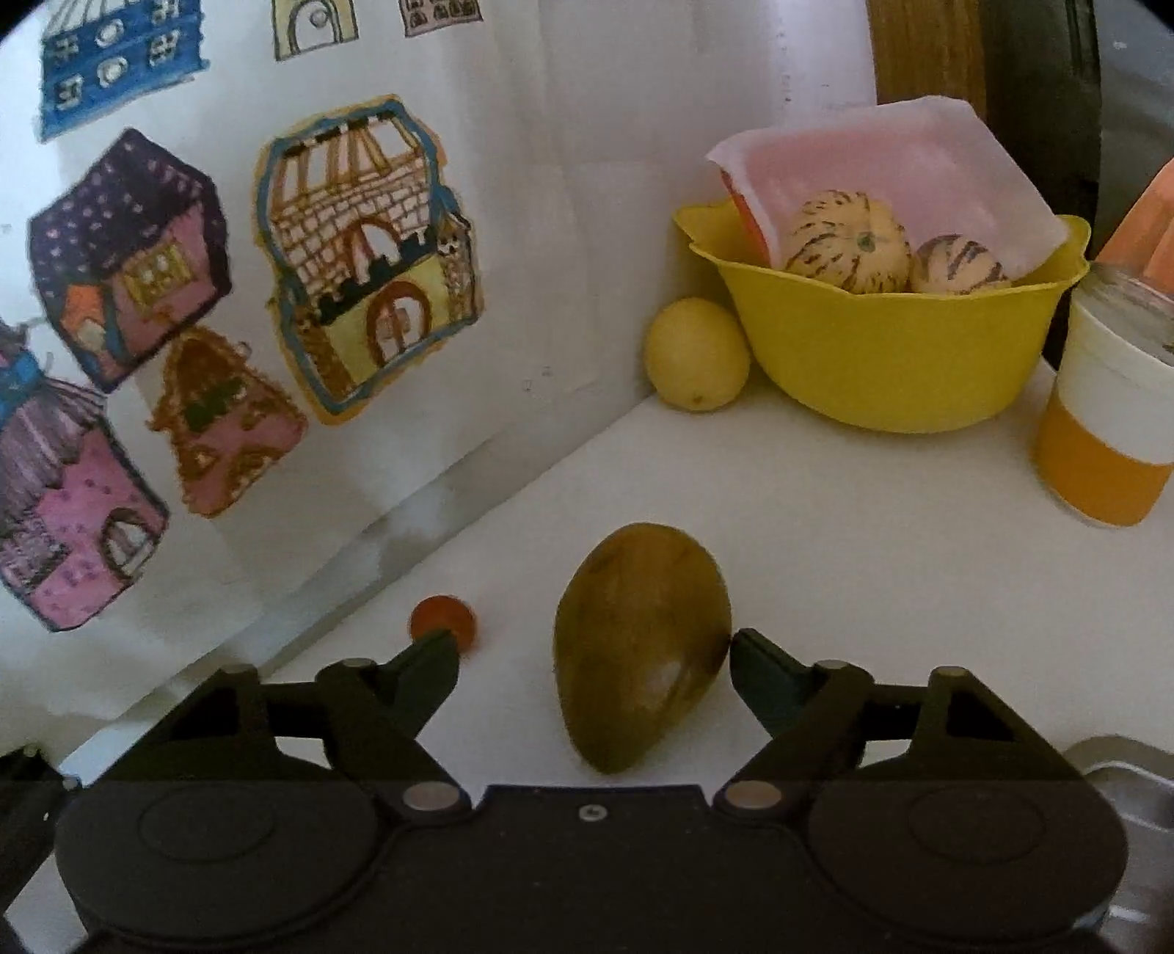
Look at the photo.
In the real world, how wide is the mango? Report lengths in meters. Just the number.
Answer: 0.062
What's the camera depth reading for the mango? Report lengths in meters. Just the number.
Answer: 0.139
